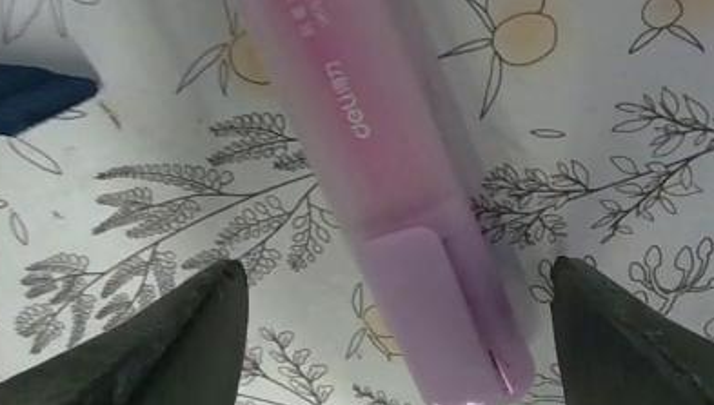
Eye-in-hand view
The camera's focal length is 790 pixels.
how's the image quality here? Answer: it's a bit soft and grainy, but the main things are still easy to make out.
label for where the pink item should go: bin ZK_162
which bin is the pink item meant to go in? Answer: bin ZK_162
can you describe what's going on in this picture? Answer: a pink, see-through plastic item with a lilac end and deli branding lies on a pale surface printed with leafy sprigs and round yellowish shapes. two dark gripper fingers reach in from the bottom corners on either side of it. part of a dark blue object pokes in at the left edge.
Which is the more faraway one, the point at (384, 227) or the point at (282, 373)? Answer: The point at (282, 373) is more distant.
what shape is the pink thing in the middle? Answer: long and flat with rounded corners
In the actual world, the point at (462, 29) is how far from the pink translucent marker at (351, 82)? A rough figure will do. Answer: Straight line: 2 cm.
